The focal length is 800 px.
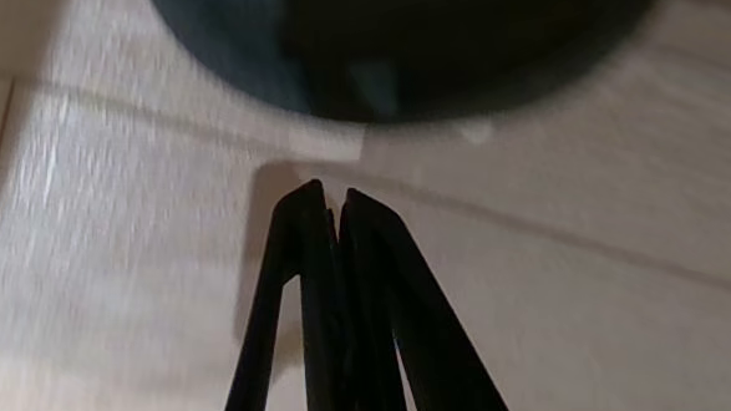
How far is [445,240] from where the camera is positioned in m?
0.198

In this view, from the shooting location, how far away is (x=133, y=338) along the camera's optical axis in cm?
19.2

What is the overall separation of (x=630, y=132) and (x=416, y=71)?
0.054m

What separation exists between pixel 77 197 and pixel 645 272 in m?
0.140

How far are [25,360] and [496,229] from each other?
0.120m

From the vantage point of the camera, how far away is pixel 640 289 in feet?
0.683

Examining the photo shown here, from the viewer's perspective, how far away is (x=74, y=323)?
18.9cm

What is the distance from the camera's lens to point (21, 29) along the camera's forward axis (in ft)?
0.575

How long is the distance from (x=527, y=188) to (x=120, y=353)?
0.107 metres

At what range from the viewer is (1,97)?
6.98 inches

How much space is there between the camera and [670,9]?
195 millimetres

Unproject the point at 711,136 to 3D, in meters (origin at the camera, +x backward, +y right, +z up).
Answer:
(-0.202, 0.082, 0.016)

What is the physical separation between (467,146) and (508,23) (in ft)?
0.095

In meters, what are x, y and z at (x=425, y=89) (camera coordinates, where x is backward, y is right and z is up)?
(-0.187, 0.013, 0.026)

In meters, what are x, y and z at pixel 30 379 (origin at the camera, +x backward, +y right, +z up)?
(-0.190, -0.084, -0.043)

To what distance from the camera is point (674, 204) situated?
0.204 m

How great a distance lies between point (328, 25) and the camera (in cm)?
18.0
